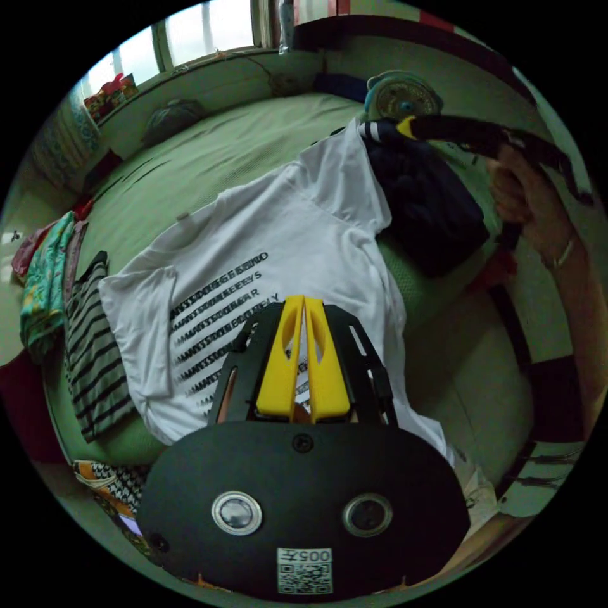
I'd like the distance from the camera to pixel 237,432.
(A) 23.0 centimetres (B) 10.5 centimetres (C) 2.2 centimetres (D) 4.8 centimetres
D
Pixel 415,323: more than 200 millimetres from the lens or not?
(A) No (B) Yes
B
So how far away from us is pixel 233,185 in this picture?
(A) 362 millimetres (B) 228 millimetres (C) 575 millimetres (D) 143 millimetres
A
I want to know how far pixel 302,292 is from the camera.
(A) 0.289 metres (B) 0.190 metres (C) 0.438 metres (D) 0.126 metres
A
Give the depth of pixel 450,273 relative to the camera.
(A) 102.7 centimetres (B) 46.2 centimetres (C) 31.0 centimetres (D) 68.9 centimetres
C
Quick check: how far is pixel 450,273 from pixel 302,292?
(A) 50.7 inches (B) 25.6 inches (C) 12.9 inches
C
